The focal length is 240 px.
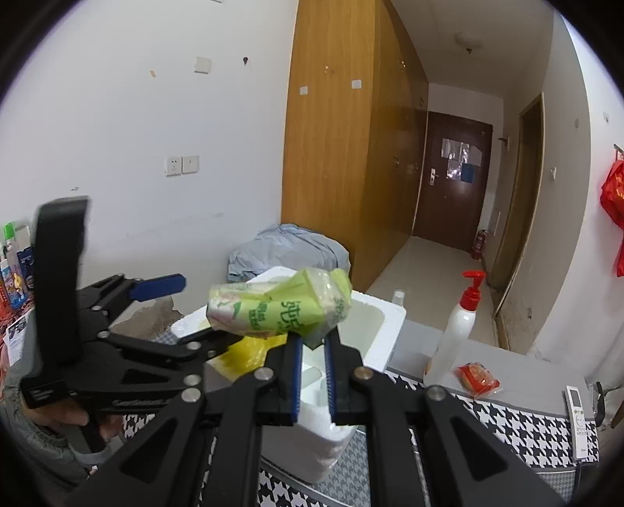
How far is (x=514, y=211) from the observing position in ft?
5.911

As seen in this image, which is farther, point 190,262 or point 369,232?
point 369,232

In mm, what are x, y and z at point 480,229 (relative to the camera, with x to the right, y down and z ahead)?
(2562, -544, 2971)

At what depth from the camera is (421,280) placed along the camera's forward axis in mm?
2285

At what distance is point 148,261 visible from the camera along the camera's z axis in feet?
3.051

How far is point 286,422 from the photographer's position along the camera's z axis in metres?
0.064

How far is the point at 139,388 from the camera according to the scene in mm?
81

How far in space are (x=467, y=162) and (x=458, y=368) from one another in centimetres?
358.1

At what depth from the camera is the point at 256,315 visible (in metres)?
0.103

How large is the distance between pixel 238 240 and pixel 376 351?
4.398ft

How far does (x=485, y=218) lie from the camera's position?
2.863 m

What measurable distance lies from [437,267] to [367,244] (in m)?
1.445

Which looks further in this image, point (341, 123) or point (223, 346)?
point (341, 123)

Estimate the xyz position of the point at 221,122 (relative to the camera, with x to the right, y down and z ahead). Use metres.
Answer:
(-0.471, -0.742, 1.017)

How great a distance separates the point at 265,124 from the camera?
1265 millimetres

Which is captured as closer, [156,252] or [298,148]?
[156,252]

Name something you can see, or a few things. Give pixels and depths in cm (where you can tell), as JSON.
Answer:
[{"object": "black-and-white houndstooth cloth", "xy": [519, 421]}, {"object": "green-and-white tissue pack", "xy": [277, 308], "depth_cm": 10.1}, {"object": "red-capped white pump bottle", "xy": [456, 328], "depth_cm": 27.3}]

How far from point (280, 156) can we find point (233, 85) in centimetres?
60.7
